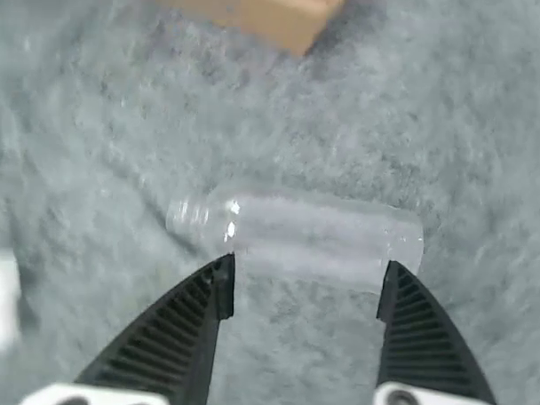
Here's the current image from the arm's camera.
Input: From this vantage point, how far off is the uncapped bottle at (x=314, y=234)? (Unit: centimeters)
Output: From the viewpoint of this photo, the uncapped bottle at (x=314, y=234) is 19.9 centimeters away.
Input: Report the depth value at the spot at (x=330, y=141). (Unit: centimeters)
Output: The depth of the spot at (x=330, y=141) is 20.4 centimeters.
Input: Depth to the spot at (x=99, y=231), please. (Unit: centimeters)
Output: In this image, the depth of the spot at (x=99, y=231) is roughly 19.7 centimeters.
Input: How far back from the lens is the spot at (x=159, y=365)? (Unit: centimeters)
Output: In this image, the depth of the spot at (x=159, y=365) is roughly 8.7 centimeters.
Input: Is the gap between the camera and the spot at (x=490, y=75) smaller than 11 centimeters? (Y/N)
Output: N.
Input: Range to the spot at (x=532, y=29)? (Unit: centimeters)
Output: The range from the camera to the spot at (x=532, y=29) is 21.0 centimeters.
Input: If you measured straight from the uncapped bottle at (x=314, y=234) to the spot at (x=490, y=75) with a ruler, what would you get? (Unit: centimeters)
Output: The real-world distance between the uncapped bottle at (x=314, y=234) and the spot at (x=490, y=75) is approximately 12.3 centimeters.
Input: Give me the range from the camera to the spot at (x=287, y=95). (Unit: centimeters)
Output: The distance from the camera to the spot at (x=287, y=95) is 19.8 centimeters.
